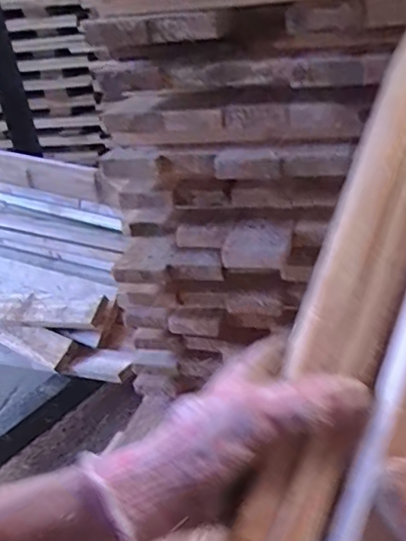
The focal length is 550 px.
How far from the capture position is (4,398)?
1.264 m

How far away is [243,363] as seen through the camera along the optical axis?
1.129 feet

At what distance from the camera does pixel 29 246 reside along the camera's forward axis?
3.914 ft

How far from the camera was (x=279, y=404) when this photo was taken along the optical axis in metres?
0.267

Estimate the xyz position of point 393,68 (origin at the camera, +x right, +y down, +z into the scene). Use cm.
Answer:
(12.1, -12.2, 36.4)

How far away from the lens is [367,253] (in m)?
0.308

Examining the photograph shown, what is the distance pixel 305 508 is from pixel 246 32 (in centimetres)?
45.9

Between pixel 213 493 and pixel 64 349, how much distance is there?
0.725 meters

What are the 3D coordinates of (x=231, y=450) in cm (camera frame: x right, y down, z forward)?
(1.4, 9.2, 26.6)

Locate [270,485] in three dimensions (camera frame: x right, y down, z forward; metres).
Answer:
(0.036, 0.114, 0.273)

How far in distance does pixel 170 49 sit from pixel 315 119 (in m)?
0.151

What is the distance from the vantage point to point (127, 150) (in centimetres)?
60.6

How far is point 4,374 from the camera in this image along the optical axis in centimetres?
125.8

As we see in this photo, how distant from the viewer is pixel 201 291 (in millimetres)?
639

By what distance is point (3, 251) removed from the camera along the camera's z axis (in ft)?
4.133

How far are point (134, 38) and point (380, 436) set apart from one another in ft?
1.367

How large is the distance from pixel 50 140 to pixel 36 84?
172 millimetres

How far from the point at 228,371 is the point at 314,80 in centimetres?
28.9
